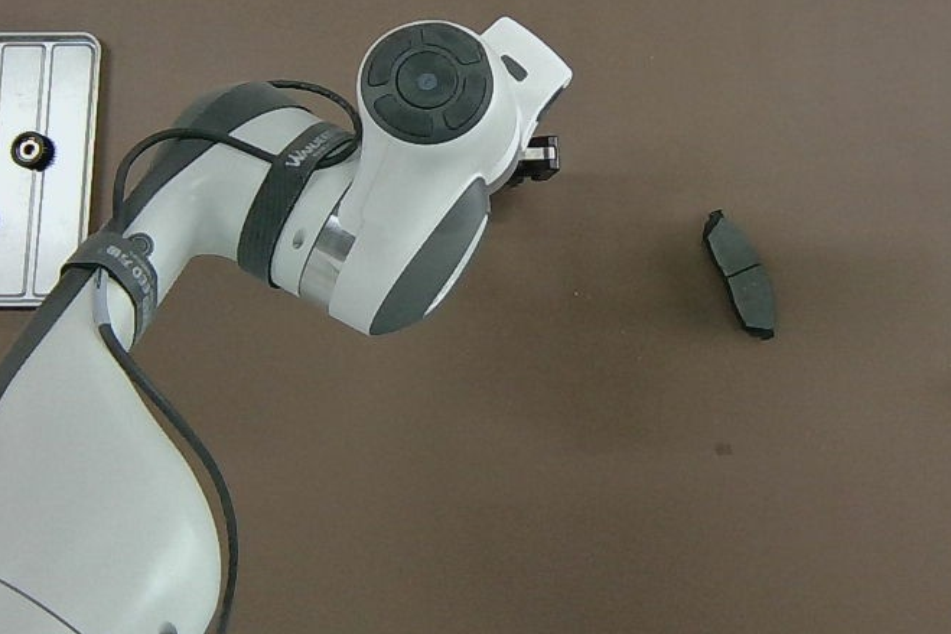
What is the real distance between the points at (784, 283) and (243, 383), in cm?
47.8
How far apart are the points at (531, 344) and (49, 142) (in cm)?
45.9
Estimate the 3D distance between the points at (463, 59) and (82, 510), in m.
0.275
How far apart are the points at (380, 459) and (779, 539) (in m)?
0.349
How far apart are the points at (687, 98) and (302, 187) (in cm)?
44.0
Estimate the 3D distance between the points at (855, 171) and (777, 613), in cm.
38.5
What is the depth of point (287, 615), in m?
0.825
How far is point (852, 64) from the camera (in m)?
0.895
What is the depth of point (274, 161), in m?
0.546
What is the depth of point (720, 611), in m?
0.832
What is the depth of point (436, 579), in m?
0.829
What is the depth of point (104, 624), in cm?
37.1
